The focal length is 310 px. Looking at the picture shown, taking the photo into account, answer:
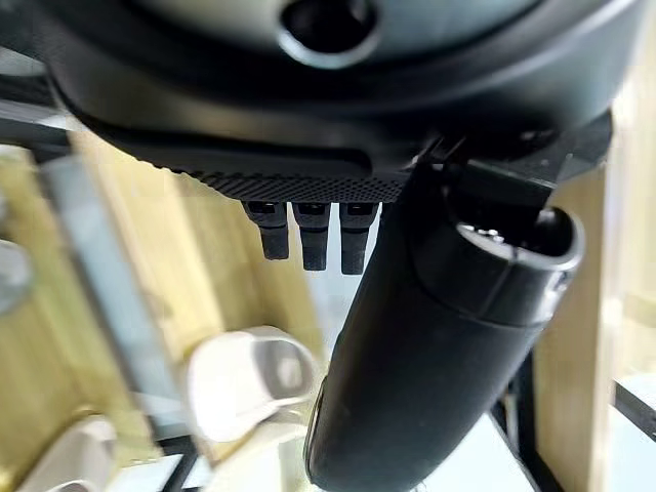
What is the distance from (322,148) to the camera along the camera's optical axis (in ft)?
0.20

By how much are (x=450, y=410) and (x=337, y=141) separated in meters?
0.07

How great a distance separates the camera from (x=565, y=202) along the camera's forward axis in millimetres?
288

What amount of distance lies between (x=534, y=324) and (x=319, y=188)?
0.186 ft

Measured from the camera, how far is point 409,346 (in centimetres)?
7.1

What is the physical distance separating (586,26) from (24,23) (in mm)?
396

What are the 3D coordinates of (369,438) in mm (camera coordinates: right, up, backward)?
(7, -49, -84)

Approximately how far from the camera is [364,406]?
0.08 metres

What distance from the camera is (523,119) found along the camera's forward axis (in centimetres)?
5.4

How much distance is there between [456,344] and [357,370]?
0.03 meters

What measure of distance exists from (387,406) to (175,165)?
7.5 cm

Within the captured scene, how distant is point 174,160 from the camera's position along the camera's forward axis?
64mm

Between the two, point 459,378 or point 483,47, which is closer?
point 483,47

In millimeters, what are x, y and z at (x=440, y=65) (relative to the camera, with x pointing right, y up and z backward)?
(15, 31, -49)

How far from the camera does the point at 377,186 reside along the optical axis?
74mm

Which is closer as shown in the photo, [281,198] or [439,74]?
[439,74]

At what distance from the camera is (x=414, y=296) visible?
0.07 metres

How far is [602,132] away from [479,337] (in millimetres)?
45

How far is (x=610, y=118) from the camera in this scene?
0.187ft

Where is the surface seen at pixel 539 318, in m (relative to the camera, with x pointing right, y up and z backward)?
(0.040, -0.012, -0.063)
